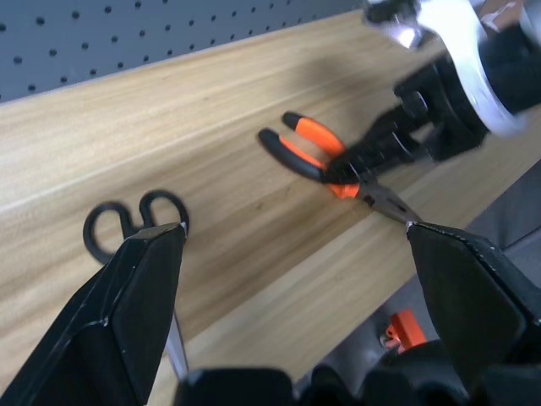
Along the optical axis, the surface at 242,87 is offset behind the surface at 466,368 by 24cm.
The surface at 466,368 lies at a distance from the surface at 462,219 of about 25cm.
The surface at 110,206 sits 22cm from the camera.
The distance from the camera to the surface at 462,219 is 29cm.
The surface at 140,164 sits 25cm from the camera.
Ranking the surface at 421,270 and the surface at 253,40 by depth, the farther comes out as the surface at 253,40.
